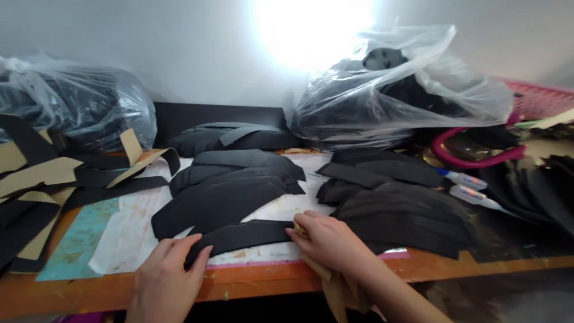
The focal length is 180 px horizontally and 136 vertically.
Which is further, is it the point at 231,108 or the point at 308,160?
the point at 231,108

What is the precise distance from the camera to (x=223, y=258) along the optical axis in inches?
9.42

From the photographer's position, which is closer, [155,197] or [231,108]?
[155,197]

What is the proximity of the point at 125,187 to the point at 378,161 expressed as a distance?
1.607 feet

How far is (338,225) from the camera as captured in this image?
255 mm

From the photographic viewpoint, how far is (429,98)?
0.448 metres

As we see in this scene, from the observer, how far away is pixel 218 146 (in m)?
0.385

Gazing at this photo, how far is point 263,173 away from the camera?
1.135 feet

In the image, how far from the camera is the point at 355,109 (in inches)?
12.36

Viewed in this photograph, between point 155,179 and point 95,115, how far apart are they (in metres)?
0.187

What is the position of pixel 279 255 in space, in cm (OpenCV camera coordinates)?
(-1.2, 19.3, 26.2)

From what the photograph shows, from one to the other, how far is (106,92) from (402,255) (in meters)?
0.643

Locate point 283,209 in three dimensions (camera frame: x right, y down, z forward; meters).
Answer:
(-0.007, 0.117, 0.326)

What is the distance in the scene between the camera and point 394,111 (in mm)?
314

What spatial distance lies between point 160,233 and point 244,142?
27.5 centimetres

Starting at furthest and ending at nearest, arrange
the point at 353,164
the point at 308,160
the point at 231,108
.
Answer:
the point at 231,108 > the point at 308,160 > the point at 353,164

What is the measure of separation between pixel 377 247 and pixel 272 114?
50.3 cm

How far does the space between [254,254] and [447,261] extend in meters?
0.324

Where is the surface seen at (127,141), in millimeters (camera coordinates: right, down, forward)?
(-302, -52, 315)

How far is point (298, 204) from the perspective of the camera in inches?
13.41

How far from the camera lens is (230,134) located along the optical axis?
391 mm

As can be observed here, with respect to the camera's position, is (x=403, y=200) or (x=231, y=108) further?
(x=231, y=108)

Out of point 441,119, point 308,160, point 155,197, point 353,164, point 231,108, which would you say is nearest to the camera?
point 155,197
